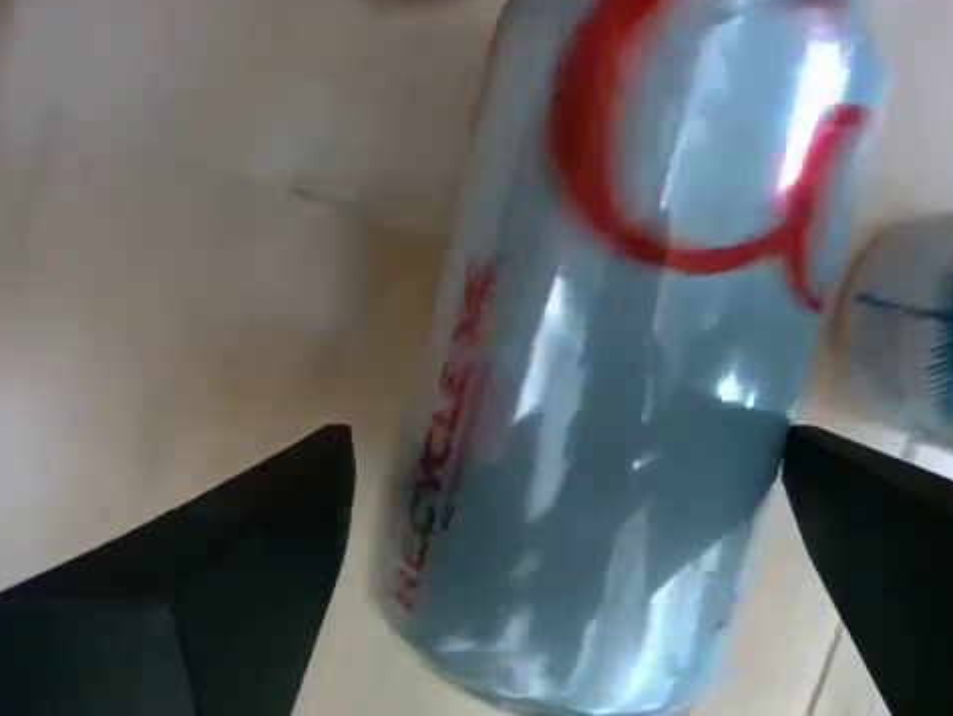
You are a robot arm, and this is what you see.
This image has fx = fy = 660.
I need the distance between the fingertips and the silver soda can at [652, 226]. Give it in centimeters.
4.3 cm
